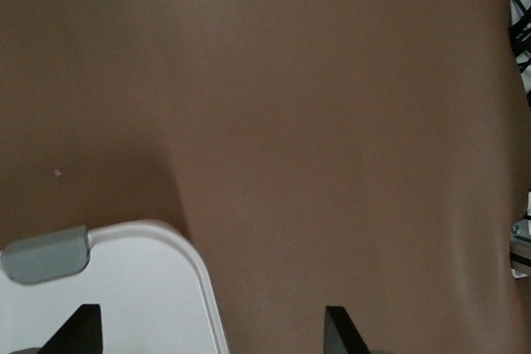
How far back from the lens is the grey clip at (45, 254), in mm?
286 millimeters.
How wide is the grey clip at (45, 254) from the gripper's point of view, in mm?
That'd be about 35 millimeters.
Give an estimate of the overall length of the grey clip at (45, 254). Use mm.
I'd guess 66 millimeters.
